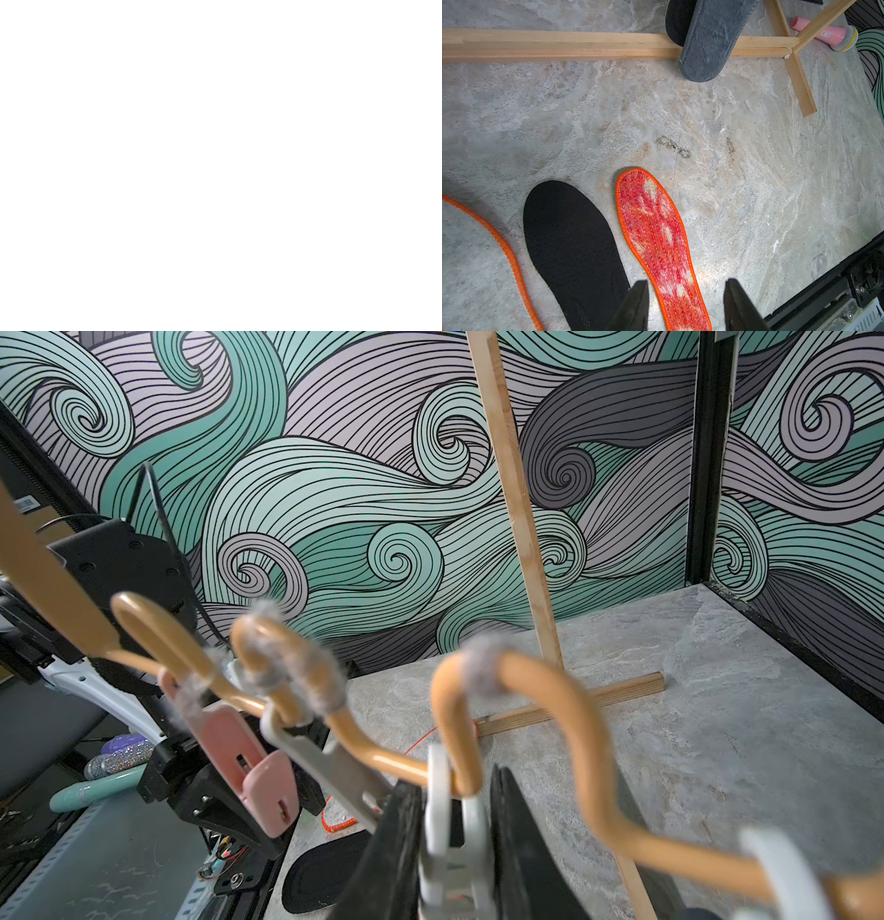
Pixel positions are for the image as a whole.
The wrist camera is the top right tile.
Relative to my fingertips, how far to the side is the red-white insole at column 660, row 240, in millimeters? Left: 33 mm
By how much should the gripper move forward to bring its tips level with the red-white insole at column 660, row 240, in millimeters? 132 mm
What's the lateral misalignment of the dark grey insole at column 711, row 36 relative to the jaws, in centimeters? Right: 3.3 cm
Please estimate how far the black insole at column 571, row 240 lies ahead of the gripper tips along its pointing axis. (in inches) 4.2 in
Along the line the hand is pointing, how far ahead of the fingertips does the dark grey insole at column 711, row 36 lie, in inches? 8.8 in
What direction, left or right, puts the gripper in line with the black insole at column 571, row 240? Left
